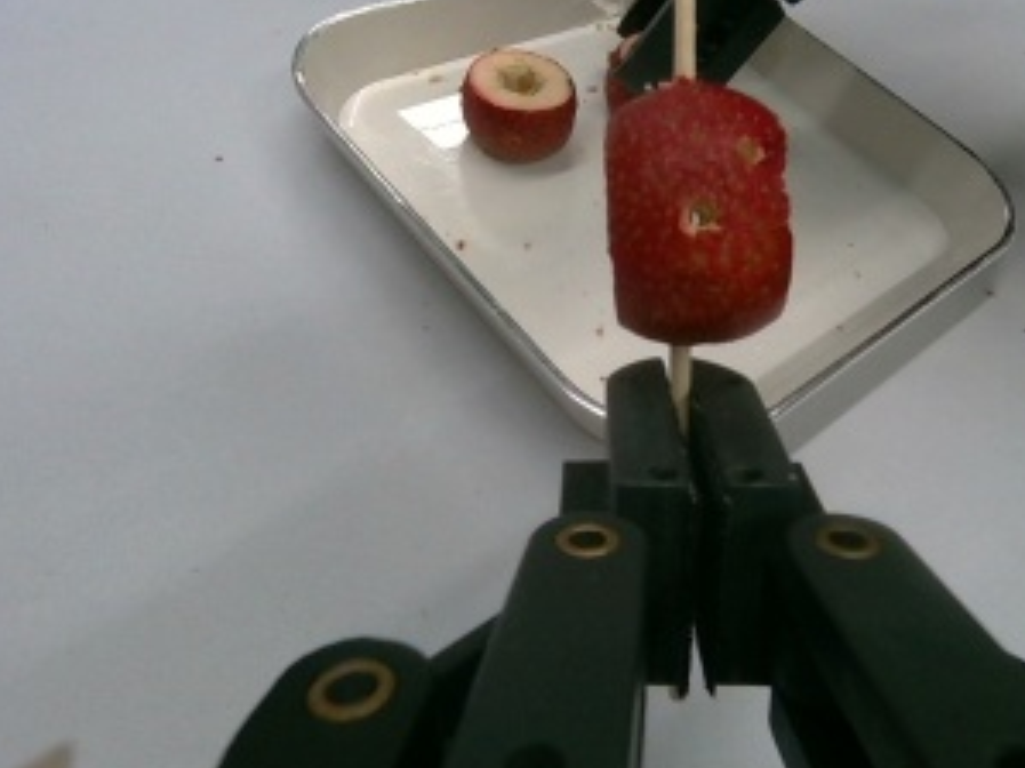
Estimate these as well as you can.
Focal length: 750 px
Q: Tell me the actual length of the fruit seen at x=701, y=238.
a: 0.029 m b: 0.057 m
A: a
Q: Of the fruit seen at x=701, y=238 and the tray seen at x=903, y=204, which lies nearer to the camera?
a: the tray b: the fruit
A: b
Q: the fruit seen at x=701, y=238, width
A: 0.020 m
